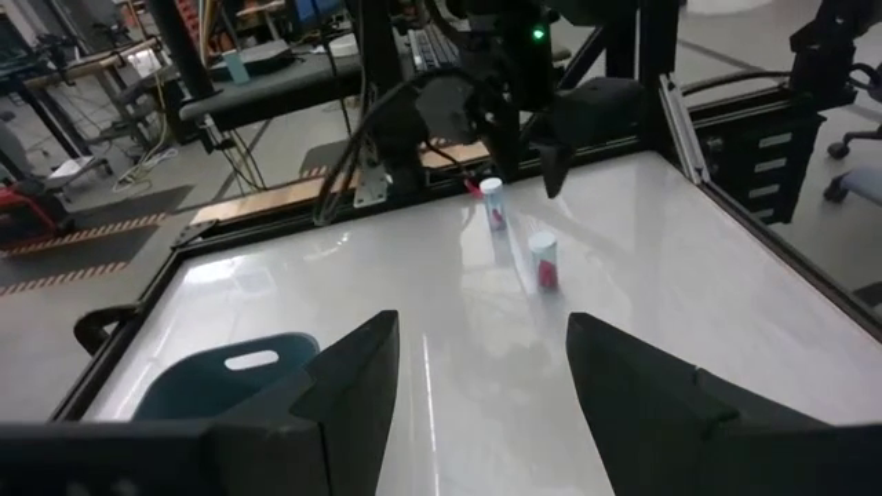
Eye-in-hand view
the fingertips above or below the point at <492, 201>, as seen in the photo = below
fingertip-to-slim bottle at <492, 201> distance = 44.0 centimeters
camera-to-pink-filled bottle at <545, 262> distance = 43.3 centimeters
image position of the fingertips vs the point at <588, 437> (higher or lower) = higher
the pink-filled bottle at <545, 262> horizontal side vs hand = right
